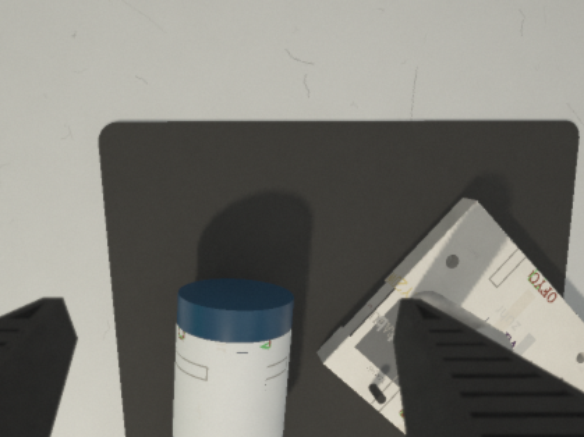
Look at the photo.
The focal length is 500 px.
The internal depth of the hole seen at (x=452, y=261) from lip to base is 0.3 in.
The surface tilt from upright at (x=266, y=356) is 62°.
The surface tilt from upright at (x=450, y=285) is 90°.
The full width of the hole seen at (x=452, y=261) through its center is 0.3 in.
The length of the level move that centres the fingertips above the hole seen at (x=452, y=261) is 5.3 in.
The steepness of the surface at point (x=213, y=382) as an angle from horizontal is 22°.
